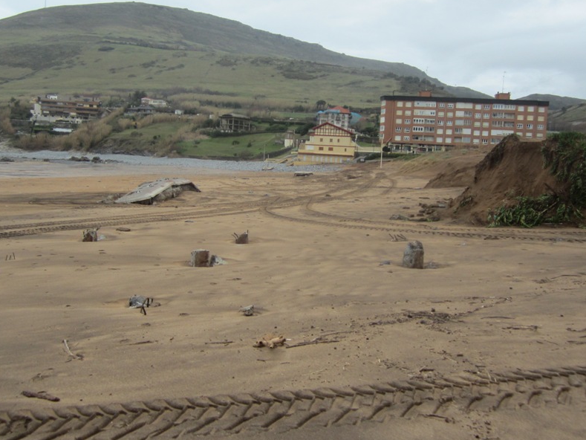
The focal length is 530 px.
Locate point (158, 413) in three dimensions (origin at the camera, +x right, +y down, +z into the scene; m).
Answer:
(-0.73, 1.04, 2.88)

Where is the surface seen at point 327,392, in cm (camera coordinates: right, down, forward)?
(20, 100, 312)

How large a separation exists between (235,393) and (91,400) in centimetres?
81

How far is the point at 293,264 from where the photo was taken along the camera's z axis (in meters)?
7.56

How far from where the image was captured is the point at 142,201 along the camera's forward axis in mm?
17724

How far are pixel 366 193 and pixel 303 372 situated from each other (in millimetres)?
19286

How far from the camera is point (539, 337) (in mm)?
4067

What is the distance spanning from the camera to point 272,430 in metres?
2.75

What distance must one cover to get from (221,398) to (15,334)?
2.00 meters

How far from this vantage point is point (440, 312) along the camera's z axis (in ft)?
16.0

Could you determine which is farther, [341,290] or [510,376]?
[341,290]

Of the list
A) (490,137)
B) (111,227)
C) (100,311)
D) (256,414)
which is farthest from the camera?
(490,137)

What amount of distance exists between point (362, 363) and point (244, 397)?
885mm

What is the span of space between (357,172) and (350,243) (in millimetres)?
27948

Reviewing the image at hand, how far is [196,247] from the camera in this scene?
904 cm

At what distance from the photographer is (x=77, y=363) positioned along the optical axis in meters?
3.50

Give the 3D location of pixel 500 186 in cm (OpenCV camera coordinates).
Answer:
(510, -82, 1308)

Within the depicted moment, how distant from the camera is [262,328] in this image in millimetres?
4386

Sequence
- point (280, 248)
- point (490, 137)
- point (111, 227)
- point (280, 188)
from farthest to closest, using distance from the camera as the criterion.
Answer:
point (490, 137) > point (280, 188) > point (111, 227) > point (280, 248)

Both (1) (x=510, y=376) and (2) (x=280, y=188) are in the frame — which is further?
(2) (x=280, y=188)

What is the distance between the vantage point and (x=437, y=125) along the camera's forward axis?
67027 millimetres

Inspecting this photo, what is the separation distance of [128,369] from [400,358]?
1.80 m

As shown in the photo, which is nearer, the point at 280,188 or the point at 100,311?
the point at 100,311
